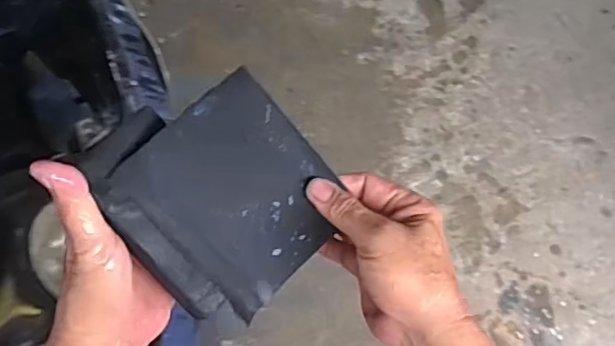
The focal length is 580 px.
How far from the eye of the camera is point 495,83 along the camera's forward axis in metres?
2.02

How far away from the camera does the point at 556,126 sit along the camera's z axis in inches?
77.37

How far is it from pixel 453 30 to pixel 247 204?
1951mm

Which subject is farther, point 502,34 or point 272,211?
point 502,34

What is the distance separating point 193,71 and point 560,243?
1.32 metres

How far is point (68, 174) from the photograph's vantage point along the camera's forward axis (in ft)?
1.13

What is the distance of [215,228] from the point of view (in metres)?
0.39

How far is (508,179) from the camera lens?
5.873 feet

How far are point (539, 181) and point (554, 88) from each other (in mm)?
454

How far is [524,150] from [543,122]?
0.578ft

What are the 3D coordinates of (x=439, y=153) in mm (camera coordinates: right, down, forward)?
(413, -61, 1812)

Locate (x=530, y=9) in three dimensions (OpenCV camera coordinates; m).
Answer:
(0.874, -0.639, 2.272)

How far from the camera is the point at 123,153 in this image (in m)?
0.37

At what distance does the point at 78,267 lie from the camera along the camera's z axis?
0.36 m

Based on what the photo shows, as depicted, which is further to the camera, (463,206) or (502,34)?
(502,34)

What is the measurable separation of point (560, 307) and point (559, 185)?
1.320 feet

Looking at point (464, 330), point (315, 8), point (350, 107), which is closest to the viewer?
point (464, 330)

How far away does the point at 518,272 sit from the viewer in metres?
1.63

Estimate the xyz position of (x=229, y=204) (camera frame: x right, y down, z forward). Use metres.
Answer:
(-0.053, 0.021, 0.395)

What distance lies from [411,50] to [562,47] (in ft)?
1.88

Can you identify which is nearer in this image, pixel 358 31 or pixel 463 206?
pixel 463 206

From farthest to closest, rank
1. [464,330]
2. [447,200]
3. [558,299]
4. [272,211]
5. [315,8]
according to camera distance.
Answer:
[315,8] > [447,200] > [558,299] > [272,211] > [464,330]

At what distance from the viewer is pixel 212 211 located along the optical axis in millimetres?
390
